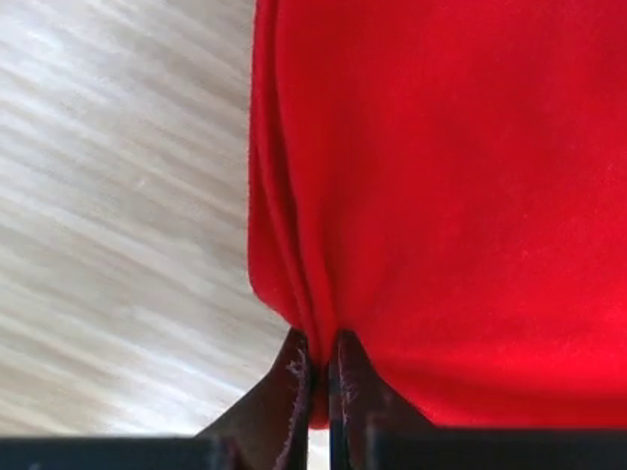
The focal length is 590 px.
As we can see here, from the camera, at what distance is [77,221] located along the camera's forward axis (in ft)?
0.460

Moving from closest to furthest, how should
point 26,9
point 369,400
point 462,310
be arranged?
1. point 369,400
2. point 26,9
3. point 462,310

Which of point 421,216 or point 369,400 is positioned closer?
point 369,400

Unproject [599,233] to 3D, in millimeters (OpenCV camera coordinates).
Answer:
(68, 0, 138)

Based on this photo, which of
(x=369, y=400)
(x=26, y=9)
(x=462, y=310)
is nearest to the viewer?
(x=369, y=400)

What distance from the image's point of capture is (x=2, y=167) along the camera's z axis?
0.444 feet

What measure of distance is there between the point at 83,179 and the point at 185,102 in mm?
30

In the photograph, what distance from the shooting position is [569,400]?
0.158 metres

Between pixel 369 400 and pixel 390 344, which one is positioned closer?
pixel 369 400

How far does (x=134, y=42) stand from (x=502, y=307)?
10.3 centimetres

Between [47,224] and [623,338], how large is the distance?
0.147m

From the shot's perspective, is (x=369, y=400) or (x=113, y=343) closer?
(x=369, y=400)

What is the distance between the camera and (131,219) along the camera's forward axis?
5.51 inches

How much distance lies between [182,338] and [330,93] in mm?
72

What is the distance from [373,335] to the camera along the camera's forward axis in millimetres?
148

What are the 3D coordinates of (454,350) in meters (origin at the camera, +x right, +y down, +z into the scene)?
(0.036, 0.030, 0.149)

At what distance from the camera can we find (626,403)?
0.522 ft

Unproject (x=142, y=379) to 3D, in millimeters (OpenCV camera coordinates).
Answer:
(-46, 39, 158)

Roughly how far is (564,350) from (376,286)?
0.053 m

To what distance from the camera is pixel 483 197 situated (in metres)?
0.135

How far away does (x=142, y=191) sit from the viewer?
137 millimetres

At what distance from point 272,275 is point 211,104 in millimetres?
42

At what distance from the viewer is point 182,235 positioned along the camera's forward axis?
141 mm
